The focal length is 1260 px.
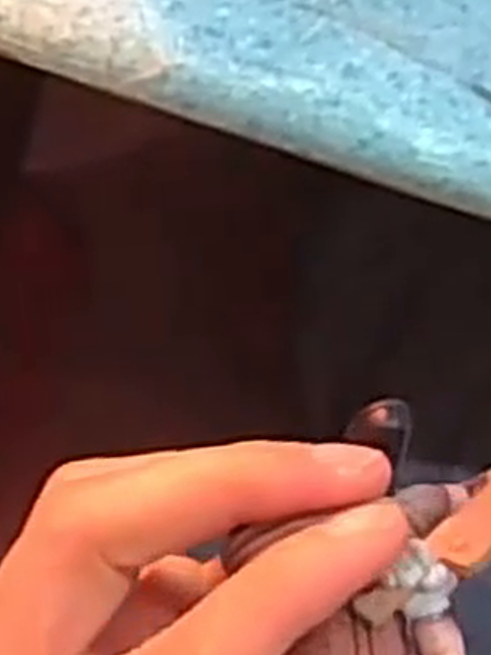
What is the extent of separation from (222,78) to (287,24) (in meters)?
0.017

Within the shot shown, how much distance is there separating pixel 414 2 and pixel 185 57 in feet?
0.161

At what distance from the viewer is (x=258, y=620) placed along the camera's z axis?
0.169 meters

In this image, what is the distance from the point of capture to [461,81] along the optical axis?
0.875 feet

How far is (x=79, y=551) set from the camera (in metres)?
0.183

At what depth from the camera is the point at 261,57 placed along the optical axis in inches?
10.32

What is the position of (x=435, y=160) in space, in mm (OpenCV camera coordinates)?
(39, -34, 265)

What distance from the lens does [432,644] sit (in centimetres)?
17.6

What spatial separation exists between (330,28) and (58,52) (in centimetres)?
5.6

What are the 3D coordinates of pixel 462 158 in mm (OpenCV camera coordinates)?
(45, -35, 266)

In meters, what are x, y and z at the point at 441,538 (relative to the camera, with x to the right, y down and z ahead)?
(0.028, 0.030, 0.179)

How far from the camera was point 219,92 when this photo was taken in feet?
0.857

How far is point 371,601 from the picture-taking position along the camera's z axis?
175 millimetres

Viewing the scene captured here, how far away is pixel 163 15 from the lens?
25.9 cm

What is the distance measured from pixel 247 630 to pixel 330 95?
0.130m

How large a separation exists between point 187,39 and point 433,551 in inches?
5.04

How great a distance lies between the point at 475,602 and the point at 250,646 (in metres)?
0.291

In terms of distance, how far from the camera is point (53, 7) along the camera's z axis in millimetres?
257
